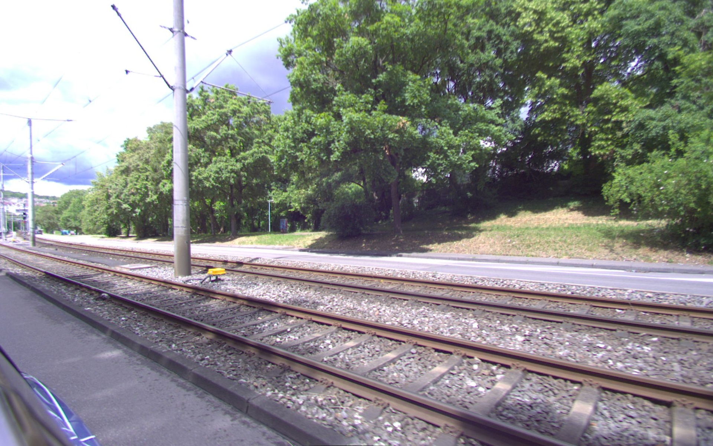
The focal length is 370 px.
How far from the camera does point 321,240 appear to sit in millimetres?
24518

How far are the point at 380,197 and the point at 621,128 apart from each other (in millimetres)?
17970

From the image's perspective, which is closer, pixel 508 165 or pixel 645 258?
pixel 645 258

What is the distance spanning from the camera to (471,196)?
2505 cm

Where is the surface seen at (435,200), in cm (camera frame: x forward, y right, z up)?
(3231, 740, 180)

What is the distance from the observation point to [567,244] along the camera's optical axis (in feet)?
48.2

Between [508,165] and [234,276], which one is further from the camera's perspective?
[508,165]

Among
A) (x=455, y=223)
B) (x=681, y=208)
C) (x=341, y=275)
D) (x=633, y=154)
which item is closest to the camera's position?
(x=341, y=275)

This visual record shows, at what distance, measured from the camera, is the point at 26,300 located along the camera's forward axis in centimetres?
793

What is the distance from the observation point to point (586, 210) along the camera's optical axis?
71.9ft

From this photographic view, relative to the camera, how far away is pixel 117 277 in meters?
12.0

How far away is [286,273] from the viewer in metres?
11.9

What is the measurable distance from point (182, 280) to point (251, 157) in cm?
2044

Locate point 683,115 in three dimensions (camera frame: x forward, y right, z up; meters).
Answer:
(16.19, 14.54, 4.50)

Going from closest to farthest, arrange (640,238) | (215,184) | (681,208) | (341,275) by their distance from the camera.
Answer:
1. (341,275)
2. (681,208)
3. (640,238)
4. (215,184)

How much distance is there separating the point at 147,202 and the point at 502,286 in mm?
35244

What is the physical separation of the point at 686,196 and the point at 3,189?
73.6 metres

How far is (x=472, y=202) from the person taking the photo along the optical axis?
2602 centimetres

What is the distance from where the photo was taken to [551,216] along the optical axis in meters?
22.3

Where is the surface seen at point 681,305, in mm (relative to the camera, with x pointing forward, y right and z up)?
(5818, 5194, -1272)

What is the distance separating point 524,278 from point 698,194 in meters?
6.89

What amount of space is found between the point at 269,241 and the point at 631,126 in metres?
23.1

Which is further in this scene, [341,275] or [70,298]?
[341,275]
